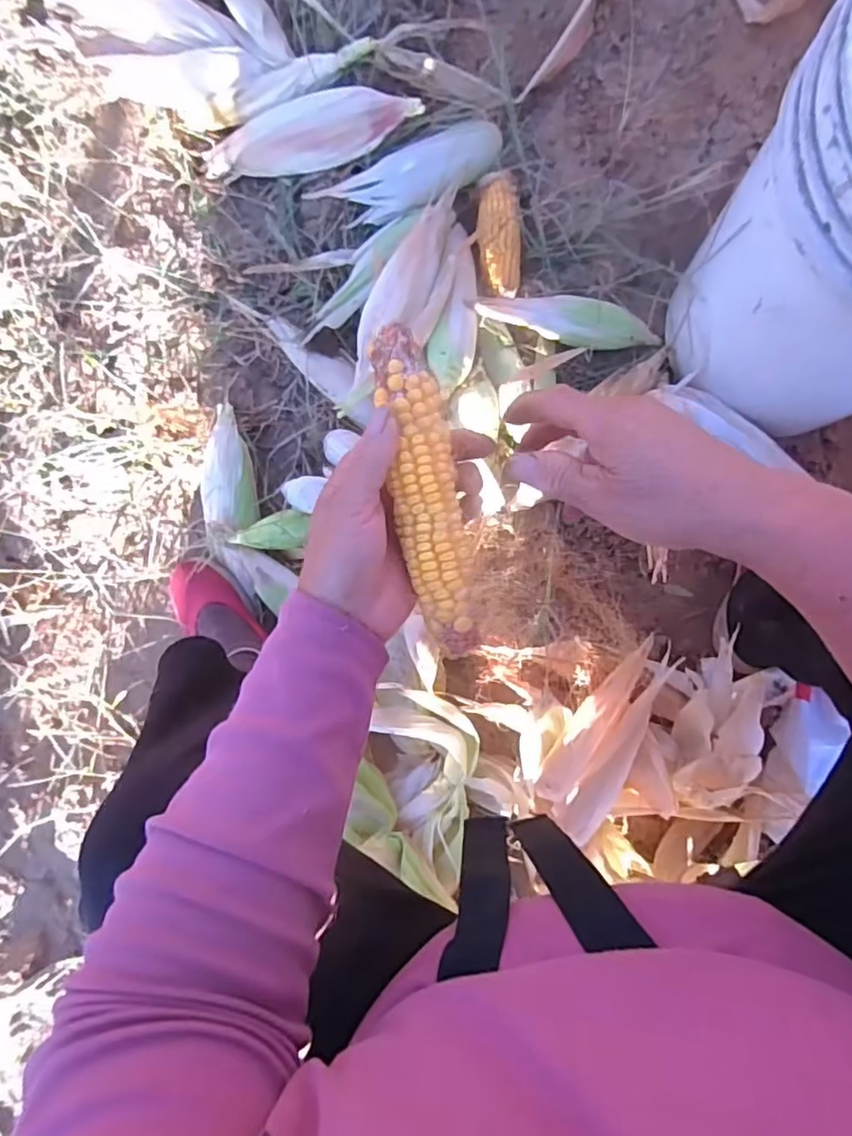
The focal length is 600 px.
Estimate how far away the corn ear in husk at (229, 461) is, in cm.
76.6
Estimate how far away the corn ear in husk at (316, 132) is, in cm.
73.1
